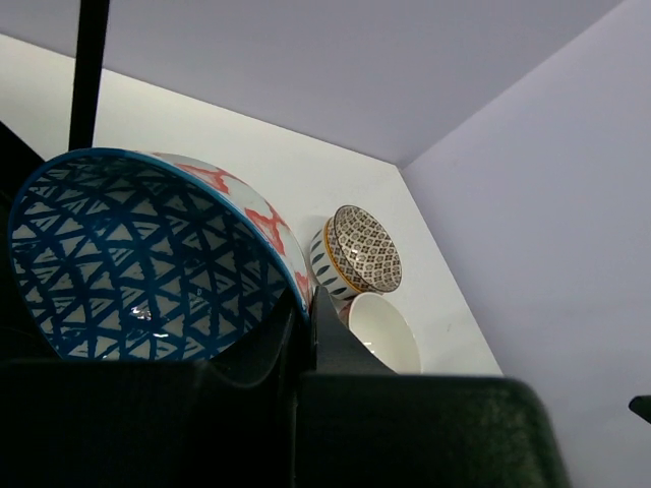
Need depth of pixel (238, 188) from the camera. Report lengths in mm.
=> It's about 125 mm away.
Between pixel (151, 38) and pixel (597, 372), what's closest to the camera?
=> Pixel (151, 38) sits closer.
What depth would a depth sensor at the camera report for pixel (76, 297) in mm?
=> Its depth is about 162 mm.
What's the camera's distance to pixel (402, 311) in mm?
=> It's about 590 mm away.
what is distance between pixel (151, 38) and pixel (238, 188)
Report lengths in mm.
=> Around 376 mm, point to point.
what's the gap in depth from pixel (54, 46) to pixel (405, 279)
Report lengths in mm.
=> My estimate is 268 mm.
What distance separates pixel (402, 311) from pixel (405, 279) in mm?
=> 73 mm
